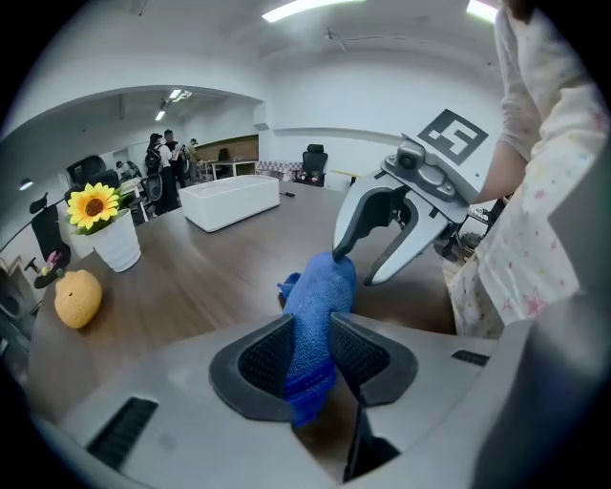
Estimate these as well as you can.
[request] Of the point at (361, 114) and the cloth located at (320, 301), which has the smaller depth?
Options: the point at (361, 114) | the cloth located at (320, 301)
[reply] the cloth located at (320, 301)
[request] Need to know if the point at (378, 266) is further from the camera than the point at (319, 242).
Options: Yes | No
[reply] No
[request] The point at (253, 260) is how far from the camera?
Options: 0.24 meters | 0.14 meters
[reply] 0.24 meters
